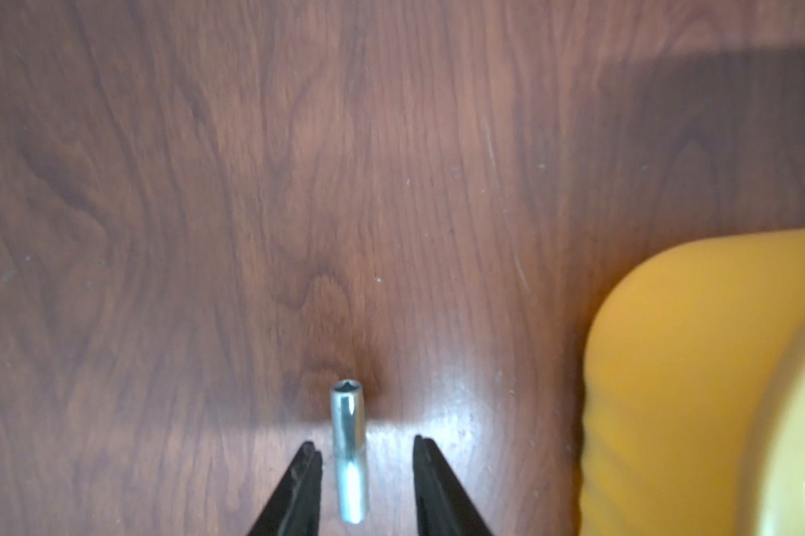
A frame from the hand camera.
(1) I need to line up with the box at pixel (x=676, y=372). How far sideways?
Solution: Right: 7.4 centimetres
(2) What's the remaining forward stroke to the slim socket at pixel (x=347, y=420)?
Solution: 1.2 centimetres
